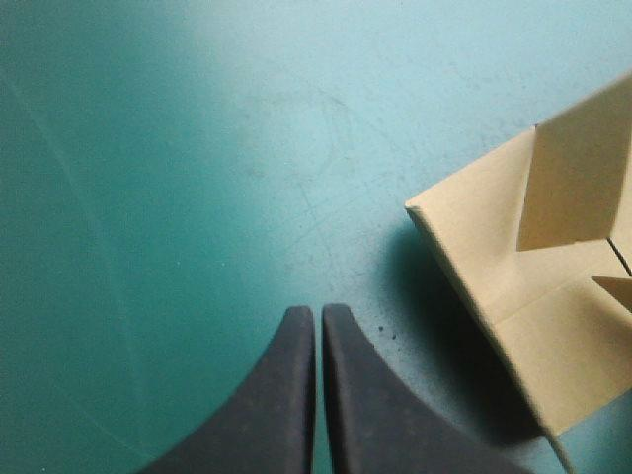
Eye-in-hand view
**Question:** Depth reading at the spot at pixel (199, 42) (meters)? Format: JSON
**Answer:** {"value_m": 0.411}

**Question:** farther from camera: the spot at pixel (39, 37) or the spot at pixel (29, 265)? Format: JSON
**Answer:** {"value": "spot at pixel (39, 37)"}

**Question:** Could you estimate how far the spot at pixel (375, 88) is from the camera (meters)? Format: JSON
**Answer:** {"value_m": 0.398}

**Question:** Tell me the distance between the camera and the spot at pixel (136, 302). Report lengths in meters. Format: JSON
**Answer:** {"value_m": 0.352}

**Question:** Is the spot at pixel (87, 334) more than 0.6 m from where the picture was taken? Format: JSON
**Answer:** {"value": false}

**Question:** Please tell me the depth of the spot at pixel (75, 167) as seen from the camera. Report lengths in meters. Format: JSON
**Answer:** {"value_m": 0.381}

